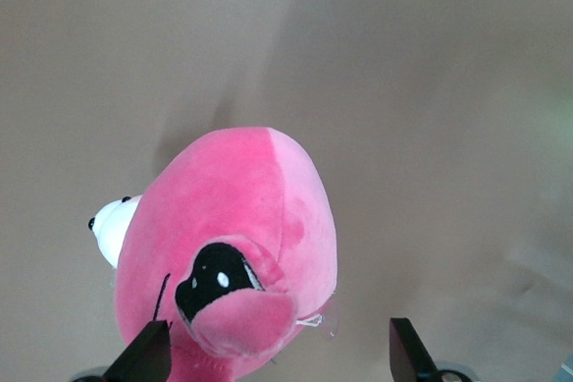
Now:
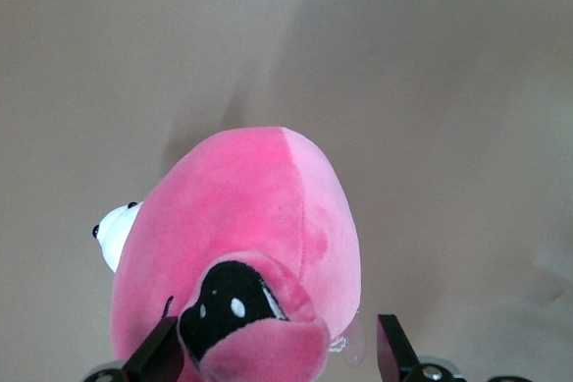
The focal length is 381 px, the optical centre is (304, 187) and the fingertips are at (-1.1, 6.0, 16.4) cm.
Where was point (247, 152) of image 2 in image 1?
[236, 150]
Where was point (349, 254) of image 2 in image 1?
[325, 241]
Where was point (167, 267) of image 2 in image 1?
[165, 249]
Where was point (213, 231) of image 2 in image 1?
[205, 218]
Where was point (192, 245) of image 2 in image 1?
[187, 231]
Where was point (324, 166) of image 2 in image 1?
[305, 163]
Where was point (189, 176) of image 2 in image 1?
[185, 170]
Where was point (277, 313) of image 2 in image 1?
[256, 285]
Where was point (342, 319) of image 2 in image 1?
[318, 297]
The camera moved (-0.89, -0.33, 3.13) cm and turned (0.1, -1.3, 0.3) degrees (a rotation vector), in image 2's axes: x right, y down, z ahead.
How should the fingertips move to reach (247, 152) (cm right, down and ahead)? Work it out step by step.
In image 1: (236, 150)
Lens distortion: small
Without the rotation = (236, 150) rotated by (-0.1, 1.3, -0.3) degrees = (245, 151)
Parallax in x = 245 - 247 = -2 px, too small to triangulate
Estimated depth ≈ 16.6 cm
Right of the camera = (x - centre x) × depth / focal length = (247 - 304) × 16.6 / 381 = -2.5 cm
Down from the camera = (y - centre y) × depth / focal length = (152 - 187) × 16.6 / 381 = -1.5 cm
Offset = (right, down, depth) - fingertips = (-2.5, -1.5, 16.6) - (-1.1, 6.0, 16.4) = (-1.4, -7.5, 0.2) cm
Between the fingers? no
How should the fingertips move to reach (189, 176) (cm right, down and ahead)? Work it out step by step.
In image 1: (185, 170)
Lens distortion: small
Without the rotation = (185, 170) rotated by (-0.1, 1.3, -0.3) degrees = (194, 171)
Parallax in x = 194 - 189 = 5 px, too small to triangulate
Estimated depth ≈ 17.0 cm
Right of the camera = (x - centre x) × depth / focal length = (189 - 304) × 17.0 / 381 = -5.1 cm
Down from the camera = (y - centre y) × depth / focal length = (176 - 187) × 17.0 / 381 = -0.5 cm
Offset = (right, down, depth) - fingertips = (-5.1, -0.5, 17.0) - (-1.1, 6.0, 16.4) = (-4.0, -6.5, 0.6) cm
Between the fingers? no
